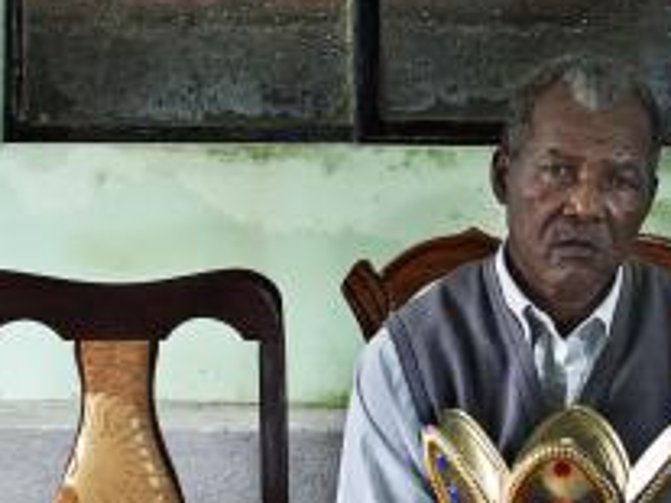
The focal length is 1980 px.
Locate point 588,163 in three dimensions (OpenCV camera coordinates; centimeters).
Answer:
(27, -9, 211)

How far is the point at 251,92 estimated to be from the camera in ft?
10.1

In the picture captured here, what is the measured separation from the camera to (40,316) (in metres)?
2.36

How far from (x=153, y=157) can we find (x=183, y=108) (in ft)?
0.33

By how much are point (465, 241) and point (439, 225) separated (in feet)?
1.36

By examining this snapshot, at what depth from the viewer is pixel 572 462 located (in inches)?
59.3

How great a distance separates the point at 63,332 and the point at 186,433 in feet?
1.91

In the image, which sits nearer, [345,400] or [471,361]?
[471,361]

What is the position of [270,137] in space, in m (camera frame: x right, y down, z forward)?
(-0.10, -0.17, 3.07)

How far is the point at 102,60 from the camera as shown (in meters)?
3.10

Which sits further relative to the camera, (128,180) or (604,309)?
(128,180)

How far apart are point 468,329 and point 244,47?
99 cm

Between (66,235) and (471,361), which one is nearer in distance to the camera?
(471,361)

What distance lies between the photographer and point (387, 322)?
2306 millimetres

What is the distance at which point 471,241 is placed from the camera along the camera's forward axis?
102 inches

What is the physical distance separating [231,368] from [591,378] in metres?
0.98

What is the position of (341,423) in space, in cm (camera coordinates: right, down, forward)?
(1, 25, 294)

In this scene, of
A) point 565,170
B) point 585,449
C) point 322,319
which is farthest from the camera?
point 322,319

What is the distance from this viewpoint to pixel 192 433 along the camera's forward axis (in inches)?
114

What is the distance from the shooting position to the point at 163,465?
2.35m

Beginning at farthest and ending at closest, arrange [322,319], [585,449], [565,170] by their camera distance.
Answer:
[322,319] → [565,170] → [585,449]

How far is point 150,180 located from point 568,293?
1031mm

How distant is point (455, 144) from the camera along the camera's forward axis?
2991 millimetres
